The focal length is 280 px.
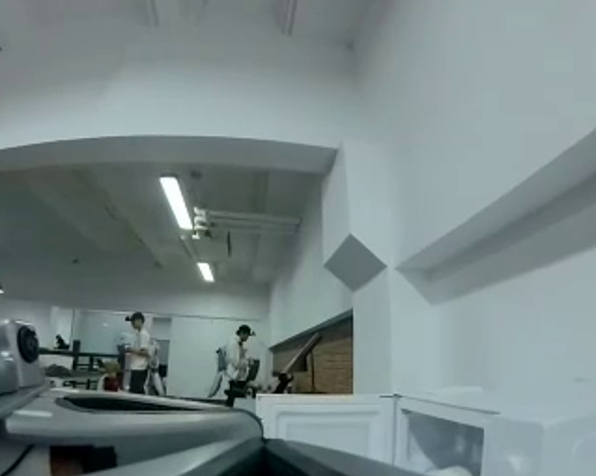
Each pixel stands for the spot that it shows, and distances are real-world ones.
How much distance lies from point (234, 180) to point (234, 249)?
1.847 metres

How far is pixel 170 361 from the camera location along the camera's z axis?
5.002 m

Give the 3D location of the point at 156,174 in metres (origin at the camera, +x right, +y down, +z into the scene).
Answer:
(-1.906, -0.930, 3.630)

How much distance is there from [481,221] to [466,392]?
48.3 cm

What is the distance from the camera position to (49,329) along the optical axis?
4360 mm

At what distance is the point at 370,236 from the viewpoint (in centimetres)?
121.6

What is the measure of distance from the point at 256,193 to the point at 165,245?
2783 millimetres

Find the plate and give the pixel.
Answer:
(451, 475)

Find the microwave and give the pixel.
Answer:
(518, 460)

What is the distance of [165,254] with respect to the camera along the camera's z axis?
222.07 inches

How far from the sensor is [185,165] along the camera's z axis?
119.38 inches

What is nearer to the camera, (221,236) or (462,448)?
(462,448)

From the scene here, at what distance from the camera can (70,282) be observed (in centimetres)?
491.8

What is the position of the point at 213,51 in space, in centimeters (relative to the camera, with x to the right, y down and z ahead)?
(-51.9, -125.6, 172.6)

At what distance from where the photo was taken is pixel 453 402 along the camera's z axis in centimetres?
46.8

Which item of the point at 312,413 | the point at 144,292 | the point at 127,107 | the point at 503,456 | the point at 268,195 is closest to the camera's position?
the point at 503,456

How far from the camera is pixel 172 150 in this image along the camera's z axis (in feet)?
4.807

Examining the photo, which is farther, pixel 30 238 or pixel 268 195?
pixel 30 238

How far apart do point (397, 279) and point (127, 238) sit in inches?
219.66
